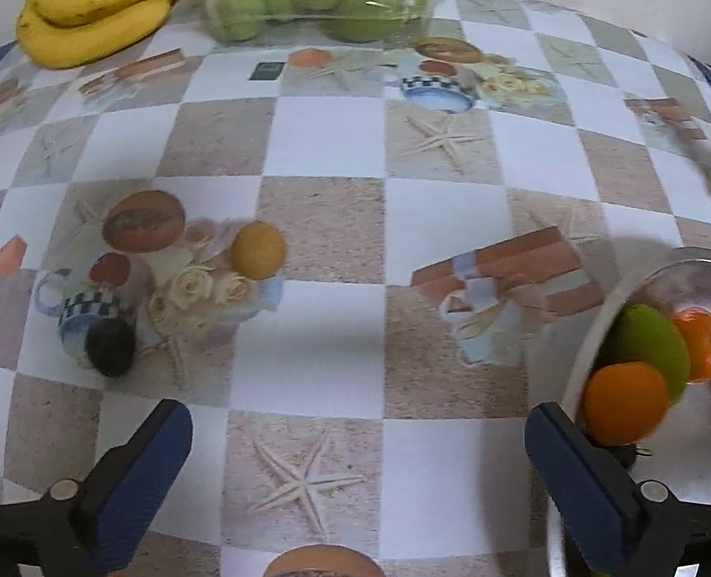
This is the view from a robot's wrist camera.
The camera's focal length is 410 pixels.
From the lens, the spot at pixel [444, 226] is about 20.5 cm away.
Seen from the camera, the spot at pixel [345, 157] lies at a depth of 22.0 cm.
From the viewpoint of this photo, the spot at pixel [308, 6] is 23.8 cm away.
